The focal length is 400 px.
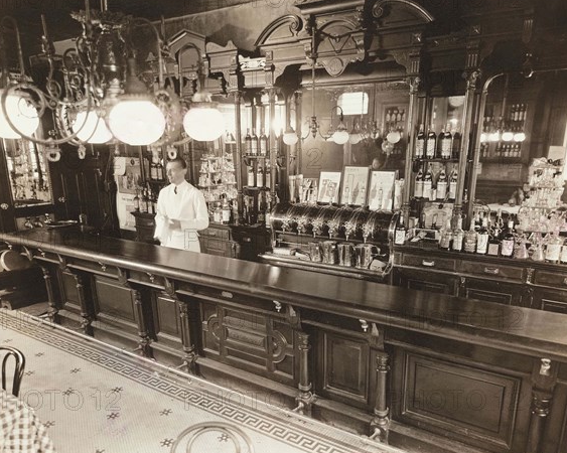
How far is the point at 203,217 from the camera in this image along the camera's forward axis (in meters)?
5.00

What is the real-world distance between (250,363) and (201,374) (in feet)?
2.04

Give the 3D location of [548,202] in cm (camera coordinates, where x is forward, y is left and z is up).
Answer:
(432, -284, 25)

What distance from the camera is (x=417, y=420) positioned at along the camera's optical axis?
2868mm

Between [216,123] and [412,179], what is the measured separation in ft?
9.25

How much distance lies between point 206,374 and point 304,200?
276cm

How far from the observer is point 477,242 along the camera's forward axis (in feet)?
14.2

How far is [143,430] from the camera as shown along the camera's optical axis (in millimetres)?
3163

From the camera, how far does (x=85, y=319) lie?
4755 mm

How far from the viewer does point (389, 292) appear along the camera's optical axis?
2.92 m

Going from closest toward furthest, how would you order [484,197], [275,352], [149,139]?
[149,139], [275,352], [484,197]

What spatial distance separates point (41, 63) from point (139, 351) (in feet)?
20.0

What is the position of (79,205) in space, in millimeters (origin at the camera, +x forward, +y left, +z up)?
(8268, 4191, 424)

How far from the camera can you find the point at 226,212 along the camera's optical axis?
612cm

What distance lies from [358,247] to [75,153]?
20.7 ft

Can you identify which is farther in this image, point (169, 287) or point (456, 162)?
point (456, 162)

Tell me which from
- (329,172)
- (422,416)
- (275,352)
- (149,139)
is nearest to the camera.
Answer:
(149,139)

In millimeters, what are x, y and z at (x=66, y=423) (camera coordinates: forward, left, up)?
(3283, 1762, -1602)

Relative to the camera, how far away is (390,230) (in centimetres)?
462

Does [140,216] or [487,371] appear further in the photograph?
[140,216]

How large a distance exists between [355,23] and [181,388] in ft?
13.8

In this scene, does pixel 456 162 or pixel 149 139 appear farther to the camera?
pixel 456 162

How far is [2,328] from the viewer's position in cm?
511
